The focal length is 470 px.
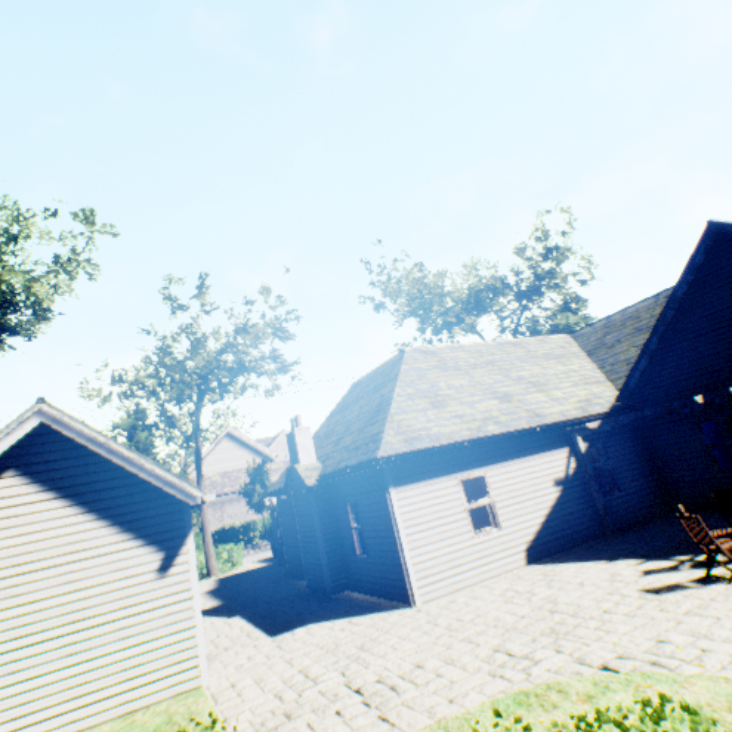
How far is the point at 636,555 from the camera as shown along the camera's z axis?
12.1m

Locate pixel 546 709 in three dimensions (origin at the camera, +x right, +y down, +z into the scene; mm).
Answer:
(2105, 4018, 6115)

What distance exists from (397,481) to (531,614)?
13.6 feet

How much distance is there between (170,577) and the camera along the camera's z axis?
31.7ft

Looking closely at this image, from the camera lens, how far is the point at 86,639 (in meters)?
8.80

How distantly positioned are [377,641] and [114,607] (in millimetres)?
5082

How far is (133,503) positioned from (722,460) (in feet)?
69.1

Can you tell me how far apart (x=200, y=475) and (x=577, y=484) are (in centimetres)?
2065

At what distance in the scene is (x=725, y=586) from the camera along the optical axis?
8.84 m

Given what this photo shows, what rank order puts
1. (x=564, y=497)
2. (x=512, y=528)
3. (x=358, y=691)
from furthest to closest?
1. (x=564, y=497)
2. (x=512, y=528)
3. (x=358, y=691)

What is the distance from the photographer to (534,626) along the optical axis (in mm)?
8859

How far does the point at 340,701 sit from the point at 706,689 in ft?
15.3

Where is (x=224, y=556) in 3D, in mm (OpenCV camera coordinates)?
(-8221, 10839, 27807)

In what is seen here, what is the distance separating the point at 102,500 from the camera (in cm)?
950

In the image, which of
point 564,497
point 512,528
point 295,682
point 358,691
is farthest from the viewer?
point 564,497

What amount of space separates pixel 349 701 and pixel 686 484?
1350 centimetres

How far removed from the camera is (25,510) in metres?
8.89

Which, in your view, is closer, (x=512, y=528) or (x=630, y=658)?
(x=630, y=658)

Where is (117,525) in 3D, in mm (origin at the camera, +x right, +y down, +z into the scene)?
(-4975, 3157, 9490)

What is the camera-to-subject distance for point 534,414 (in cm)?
1549

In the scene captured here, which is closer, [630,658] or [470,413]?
[630,658]

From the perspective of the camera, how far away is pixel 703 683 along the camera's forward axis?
19.6ft
